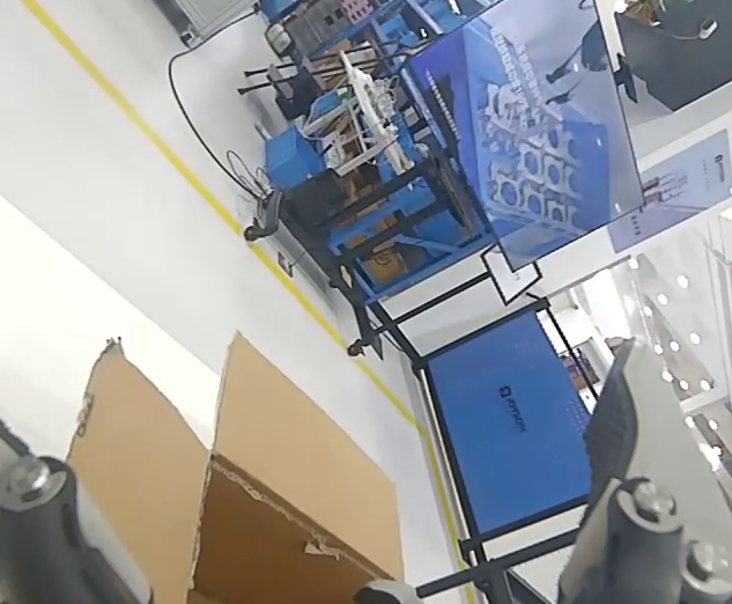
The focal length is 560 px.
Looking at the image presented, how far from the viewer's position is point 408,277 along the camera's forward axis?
3777mm

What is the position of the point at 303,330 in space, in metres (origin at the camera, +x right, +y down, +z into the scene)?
(-0.305, 0.139, 2.702)

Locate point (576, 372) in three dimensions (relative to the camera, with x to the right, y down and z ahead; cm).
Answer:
(148.4, 49.4, 391.3)

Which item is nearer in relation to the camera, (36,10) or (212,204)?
(36,10)

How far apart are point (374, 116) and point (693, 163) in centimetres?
213.8

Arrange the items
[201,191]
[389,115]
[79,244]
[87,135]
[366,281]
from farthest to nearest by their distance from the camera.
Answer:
[366,281] > [389,115] > [201,191] > [87,135] > [79,244]

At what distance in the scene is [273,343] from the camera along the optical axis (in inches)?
93.64

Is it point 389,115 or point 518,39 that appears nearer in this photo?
point 518,39

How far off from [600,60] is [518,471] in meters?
2.27

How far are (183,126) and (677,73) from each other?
2.95 metres

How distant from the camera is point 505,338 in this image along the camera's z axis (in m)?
4.03

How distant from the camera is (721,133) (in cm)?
347.8

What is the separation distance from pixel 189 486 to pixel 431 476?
324.0 cm

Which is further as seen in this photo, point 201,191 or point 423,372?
point 423,372

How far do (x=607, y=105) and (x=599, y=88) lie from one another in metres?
0.10

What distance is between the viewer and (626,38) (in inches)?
141.49

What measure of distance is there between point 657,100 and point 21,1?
358.5 cm

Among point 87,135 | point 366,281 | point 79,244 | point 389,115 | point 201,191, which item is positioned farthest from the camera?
point 366,281

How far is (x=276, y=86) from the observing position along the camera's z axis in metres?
4.14

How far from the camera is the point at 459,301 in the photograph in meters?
4.01

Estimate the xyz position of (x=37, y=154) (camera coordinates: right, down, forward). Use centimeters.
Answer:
(-96.6, -43.5, 159.5)

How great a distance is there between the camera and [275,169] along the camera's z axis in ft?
10.69

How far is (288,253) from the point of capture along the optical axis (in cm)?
300.4
